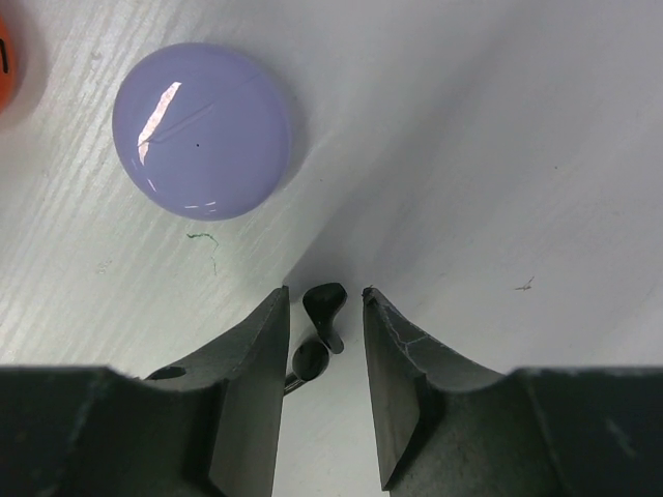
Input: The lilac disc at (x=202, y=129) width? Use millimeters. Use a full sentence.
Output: The true width of the lilac disc at (x=202, y=129) is 48 millimeters.
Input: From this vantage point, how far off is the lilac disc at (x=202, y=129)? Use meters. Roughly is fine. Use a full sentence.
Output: Seen from the camera, the lilac disc at (x=202, y=129) lies at a depth of 0.11 meters.
